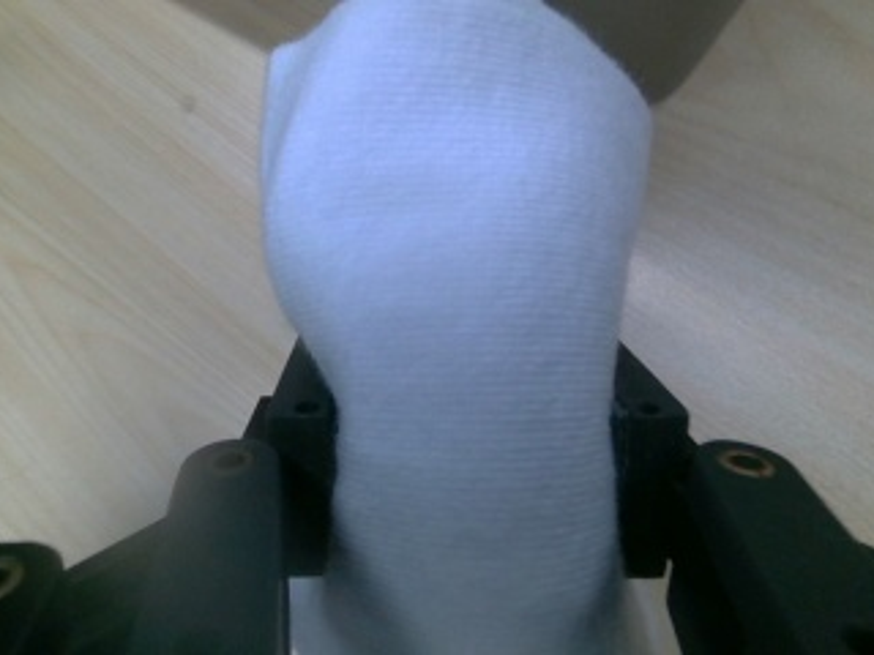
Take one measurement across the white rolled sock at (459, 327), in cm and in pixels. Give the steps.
Physical size: about 4.3 cm
Opposite edges: (296, 327), (618, 327)
Size in pixels = 618 - 296 = 322 px
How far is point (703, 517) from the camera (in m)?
0.066
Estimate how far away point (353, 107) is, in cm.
7.2
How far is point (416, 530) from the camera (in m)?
0.075
